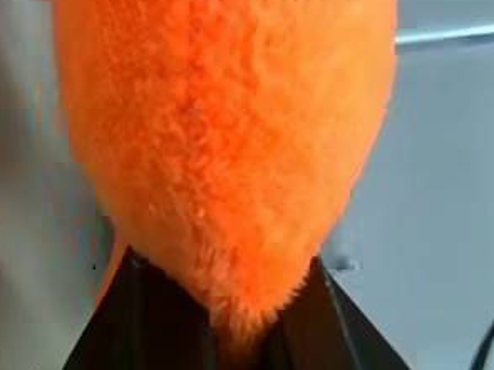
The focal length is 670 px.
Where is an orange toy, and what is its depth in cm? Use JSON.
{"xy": [225, 72], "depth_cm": 6.0}
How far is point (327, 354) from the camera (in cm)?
6.4
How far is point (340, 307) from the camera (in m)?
0.070
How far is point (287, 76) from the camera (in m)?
0.061
